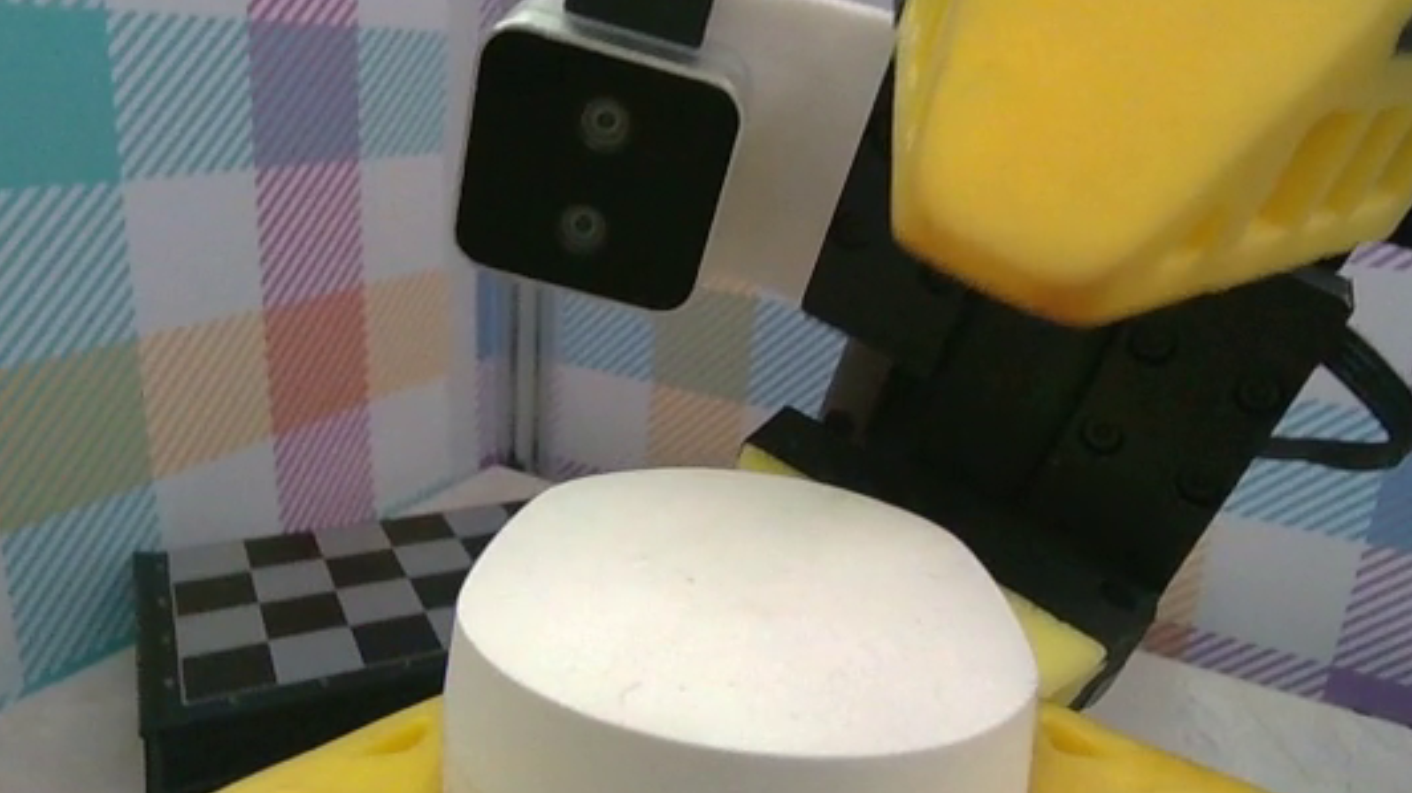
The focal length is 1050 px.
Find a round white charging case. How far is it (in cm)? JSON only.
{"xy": [744, 693], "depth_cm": 5.6}
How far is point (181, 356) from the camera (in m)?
0.612
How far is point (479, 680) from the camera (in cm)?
6.1
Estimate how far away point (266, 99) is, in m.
0.634
